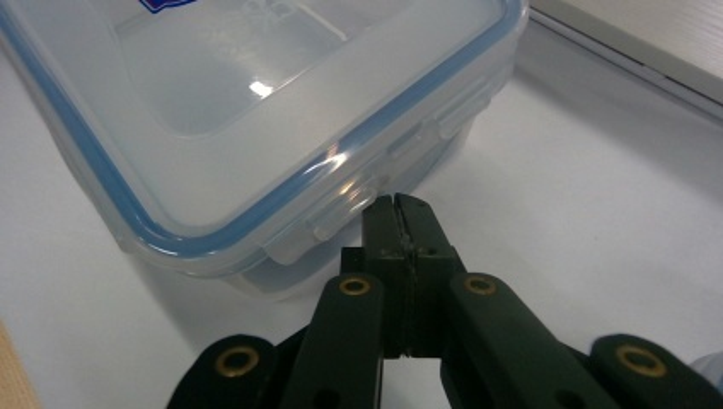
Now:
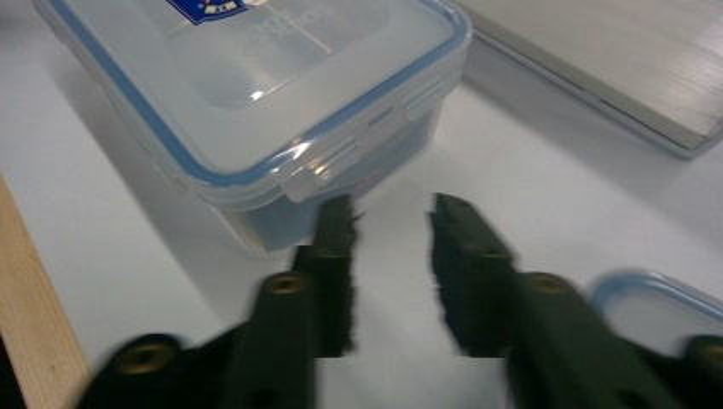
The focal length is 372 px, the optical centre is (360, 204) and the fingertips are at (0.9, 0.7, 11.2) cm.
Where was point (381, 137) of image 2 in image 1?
[403, 166]
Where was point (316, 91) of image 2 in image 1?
[323, 98]
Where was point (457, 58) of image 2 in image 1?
[508, 49]
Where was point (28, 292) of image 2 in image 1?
out of view
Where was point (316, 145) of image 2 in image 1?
[315, 188]
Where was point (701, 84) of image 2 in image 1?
out of view
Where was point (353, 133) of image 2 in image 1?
[367, 166]
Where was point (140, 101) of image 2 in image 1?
[78, 130]
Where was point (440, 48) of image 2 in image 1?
[487, 35]
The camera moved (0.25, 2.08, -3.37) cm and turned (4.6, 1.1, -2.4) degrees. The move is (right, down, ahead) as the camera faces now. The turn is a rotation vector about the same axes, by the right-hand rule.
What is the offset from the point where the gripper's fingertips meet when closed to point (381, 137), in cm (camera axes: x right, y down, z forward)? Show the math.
Same point in image 1: (403, 166)
Lens distortion: small
With the camera's turn undone = (403, 166) rotated by (-4.6, -1.1, 2.4) degrees = (397, 198)
Parallax in y = 198 - 137 = 61 px
Pixels from centre = 198 - 204 = -6 px
Depth = (focal length · move down - pixels from centre · move ahead) / parallax = (372 · 2.08 - (-6) · (-3.37)) / 61 = (773.76 - 20.22) / 61 = 753.54 / 61 = 12.4 cm
Right of the camera = (x - centre x) · depth / focal length = (381 - 360) · 12.4 / 372 = 0.7 cm
Down from the camera = (y - centre y) · depth / focal length = (137 - 204) · 12.4 / 372 = -2.2 cm
Offset = (right, down, depth) - fingertips = (0.7, -2.2, 12.4) - (0.9, 0.7, 11.2) = (-0.2, -2.9, 1.2) cm
If I closed now, would that point be between the fingertips? no
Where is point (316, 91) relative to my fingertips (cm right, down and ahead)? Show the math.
Same point in image 1: (323, 98)
Lens distortion: small
With the camera's turn undone = (323, 98) rotated by (-4.6, -1.1, 2.4) degrees = (320, 128)
Parallax in y = 128 - 91 = 37 px
Pixels from centre = 128 - 204 = -76 px
Depth = (focal length · move down - pixels from centre · move ahead) / parallax = (372 · 2.08 - (-76) · (-3.37)) / 37 = (773.76 - 256.12) / 37 = 517.64 / 37 = 14.0 cm
Right of the camera = (x - centre x) · depth / focal length = (316 - 360) · 14.0 / 372 = -1.7 cm
Down from the camera = (y - centre y) · depth / focal length = (91 - 204) · 14.0 / 372 = -4.3 cm
Offset = (right, down, depth) - fingertips = (-1.7, -4.3, 14.0) - (0.9, 0.7, 11.2) = (-2.6, -5.0, 2.8) cm
If I closed now, would that point be between the fingertips? no
